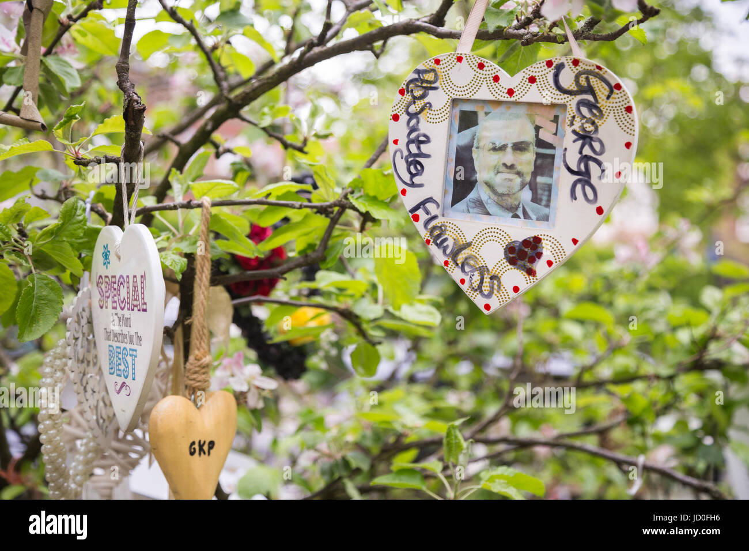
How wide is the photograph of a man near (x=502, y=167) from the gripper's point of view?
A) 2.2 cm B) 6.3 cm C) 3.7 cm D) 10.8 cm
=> B) 6.3 cm
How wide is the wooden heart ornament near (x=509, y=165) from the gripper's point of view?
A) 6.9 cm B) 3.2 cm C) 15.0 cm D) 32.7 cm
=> C) 15.0 cm
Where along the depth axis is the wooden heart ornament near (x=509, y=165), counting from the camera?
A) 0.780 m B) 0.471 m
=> B) 0.471 m
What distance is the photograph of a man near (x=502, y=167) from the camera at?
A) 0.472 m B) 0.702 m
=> A) 0.472 m
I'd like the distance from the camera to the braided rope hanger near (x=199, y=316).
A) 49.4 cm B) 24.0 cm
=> A) 49.4 cm
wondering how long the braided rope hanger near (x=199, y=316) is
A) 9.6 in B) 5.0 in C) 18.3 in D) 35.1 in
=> B) 5.0 in
